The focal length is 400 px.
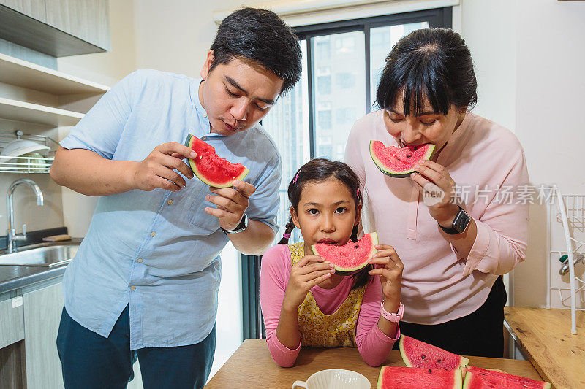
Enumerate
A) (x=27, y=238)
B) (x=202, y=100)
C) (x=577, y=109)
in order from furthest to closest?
(x=27, y=238)
(x=577, y=109)
(x=202, y=100)

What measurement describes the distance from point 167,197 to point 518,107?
202 centimetres

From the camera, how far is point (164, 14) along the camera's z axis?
4164 millimetres

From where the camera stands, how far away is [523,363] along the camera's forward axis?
131cm

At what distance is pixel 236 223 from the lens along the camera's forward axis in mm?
1418

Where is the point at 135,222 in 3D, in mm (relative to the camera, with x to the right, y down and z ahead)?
(-584, 103, 1488)

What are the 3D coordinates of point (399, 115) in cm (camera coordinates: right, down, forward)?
(36, -27, 135)

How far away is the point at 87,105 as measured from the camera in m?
3.34

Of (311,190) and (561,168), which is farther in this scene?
(561,168)

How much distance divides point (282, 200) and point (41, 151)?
2.15 m

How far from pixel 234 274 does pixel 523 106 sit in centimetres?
302

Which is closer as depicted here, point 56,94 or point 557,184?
point 557,184

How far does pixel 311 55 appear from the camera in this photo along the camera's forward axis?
4.01 meters

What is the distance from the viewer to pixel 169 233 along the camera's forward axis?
149 centimetres

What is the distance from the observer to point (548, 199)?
2312mm

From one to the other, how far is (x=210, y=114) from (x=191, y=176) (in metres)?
0.26

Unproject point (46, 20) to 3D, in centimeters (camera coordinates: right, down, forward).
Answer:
(-162, -115, 263)

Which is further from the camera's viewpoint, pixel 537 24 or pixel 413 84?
pixel 537 24

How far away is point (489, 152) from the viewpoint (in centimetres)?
147

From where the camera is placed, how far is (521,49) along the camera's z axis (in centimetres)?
230

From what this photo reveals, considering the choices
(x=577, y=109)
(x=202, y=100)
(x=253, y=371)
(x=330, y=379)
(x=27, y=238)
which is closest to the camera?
(x=330, y=379)

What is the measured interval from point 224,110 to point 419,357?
41.9 inches

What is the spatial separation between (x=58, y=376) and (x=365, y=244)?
237 centimetres
